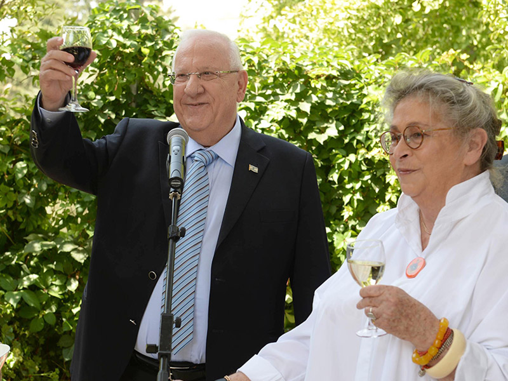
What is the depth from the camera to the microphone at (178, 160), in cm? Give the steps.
Edges: (178, 127), (172, 189)
Physical span across the view ≈ 21.4 cm
Apparent span = sqrt((178 - 172)^2 + (189 - 127)^2) = 62 px
Focal length ≈ 660 px
Depth = focal length * physical span / apparent span = 660 * 21.4 / 62 = 227.8 cm
